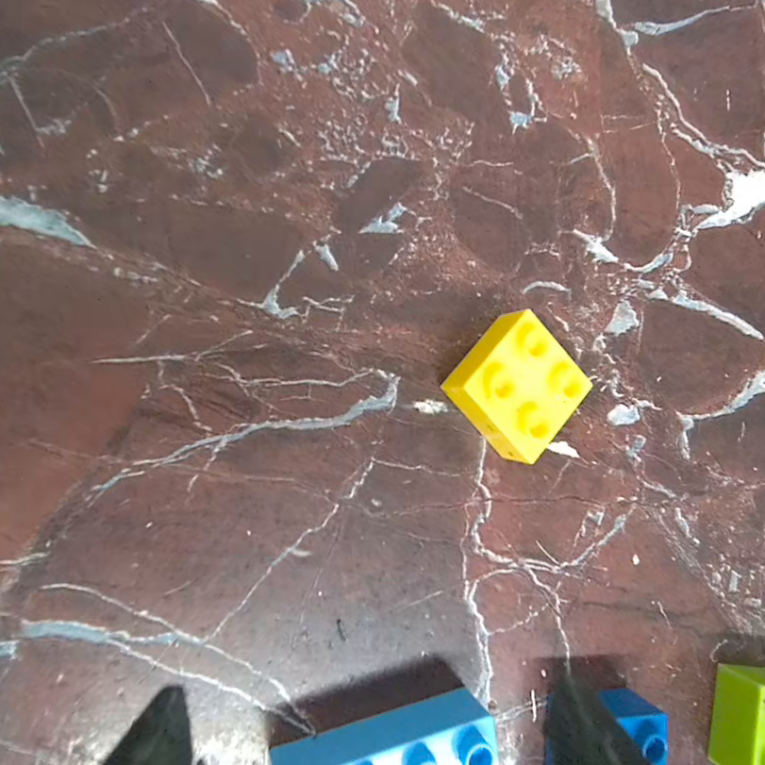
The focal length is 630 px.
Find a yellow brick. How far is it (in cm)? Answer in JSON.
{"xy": [520, 387], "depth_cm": 18.9}
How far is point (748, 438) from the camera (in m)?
0.240
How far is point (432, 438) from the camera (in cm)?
20.3
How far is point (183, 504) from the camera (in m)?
0.181
